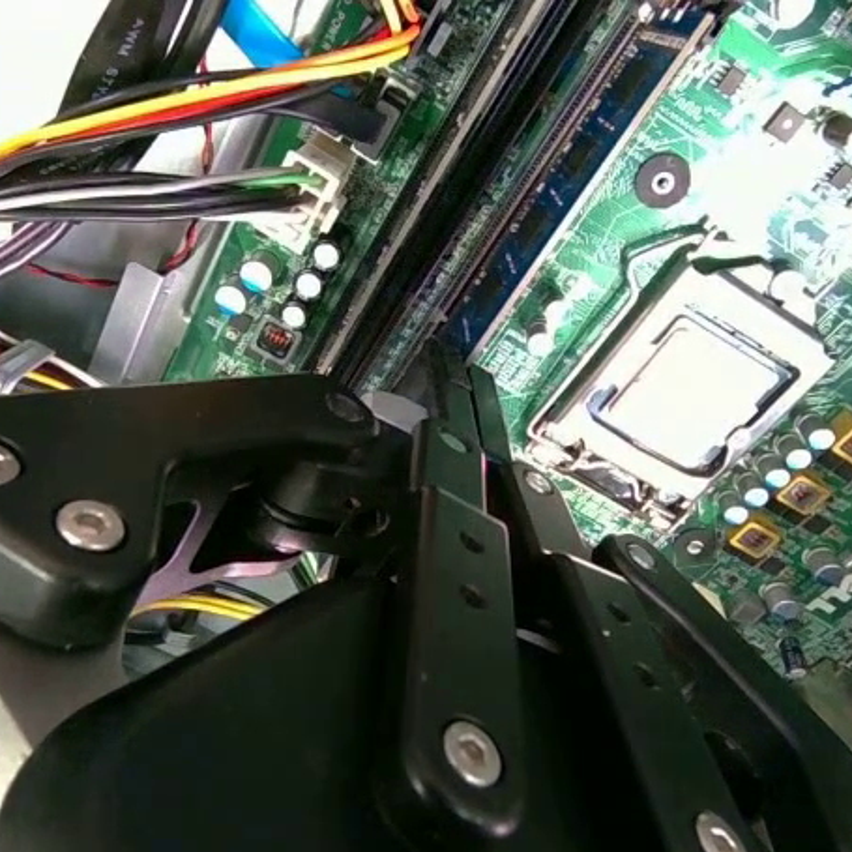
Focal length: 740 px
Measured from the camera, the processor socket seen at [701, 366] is 180 millimeters away.
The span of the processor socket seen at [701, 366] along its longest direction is 70 millimeters.
